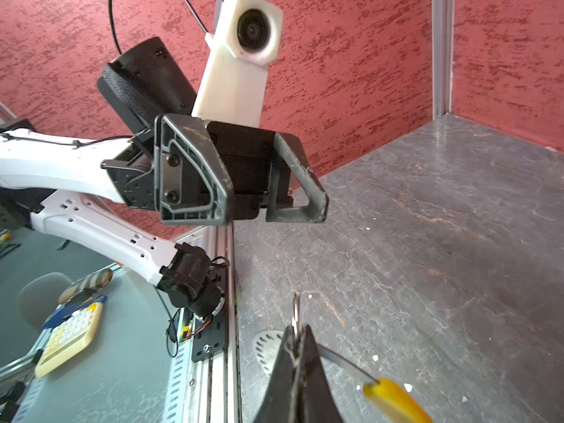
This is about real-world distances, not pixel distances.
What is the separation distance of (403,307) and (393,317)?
2.1cm

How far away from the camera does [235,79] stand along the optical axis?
0.575 ft

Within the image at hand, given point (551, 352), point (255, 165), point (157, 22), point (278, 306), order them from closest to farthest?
1. point (255, 165)
2. point (551, 352)
3. point (278, 306)
4. point (157, 22)

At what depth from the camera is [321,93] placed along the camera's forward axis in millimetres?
629

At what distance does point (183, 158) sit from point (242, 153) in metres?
0.05

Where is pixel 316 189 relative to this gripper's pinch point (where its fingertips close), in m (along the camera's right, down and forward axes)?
(0.017, -0.060, 0.043)

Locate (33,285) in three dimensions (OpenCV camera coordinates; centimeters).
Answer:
(-91.1, 25.3, 92.6)

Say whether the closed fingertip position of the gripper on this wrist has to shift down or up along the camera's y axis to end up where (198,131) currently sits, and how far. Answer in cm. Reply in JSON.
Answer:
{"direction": "up", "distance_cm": 9.2}

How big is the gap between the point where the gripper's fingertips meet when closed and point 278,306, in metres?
0.38

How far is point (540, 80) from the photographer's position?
1.436 feet

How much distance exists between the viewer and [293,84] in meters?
0.60

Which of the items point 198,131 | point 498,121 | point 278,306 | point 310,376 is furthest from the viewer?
point 498,121

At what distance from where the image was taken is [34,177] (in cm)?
30.0

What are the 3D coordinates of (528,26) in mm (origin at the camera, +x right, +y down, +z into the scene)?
(472, -330, 420)

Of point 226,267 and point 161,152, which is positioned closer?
point 161,152

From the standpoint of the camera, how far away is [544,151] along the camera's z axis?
0.45 m

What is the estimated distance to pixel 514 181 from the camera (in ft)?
1.42

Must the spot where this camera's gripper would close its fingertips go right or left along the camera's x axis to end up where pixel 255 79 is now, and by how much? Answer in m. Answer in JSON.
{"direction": "left", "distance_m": 0.024}

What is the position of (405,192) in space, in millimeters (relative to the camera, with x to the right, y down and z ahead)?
(282, -41, 526)

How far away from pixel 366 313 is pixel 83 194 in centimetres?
48.7

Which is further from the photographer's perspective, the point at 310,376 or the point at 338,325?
the point at 338,325

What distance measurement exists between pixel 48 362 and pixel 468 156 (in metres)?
1.05

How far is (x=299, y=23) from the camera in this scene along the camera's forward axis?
0.54 metres

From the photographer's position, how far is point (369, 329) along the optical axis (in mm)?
363

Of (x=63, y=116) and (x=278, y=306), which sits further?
(x=63, y=116)

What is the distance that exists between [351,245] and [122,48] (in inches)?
24.39

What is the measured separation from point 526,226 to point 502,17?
410mm
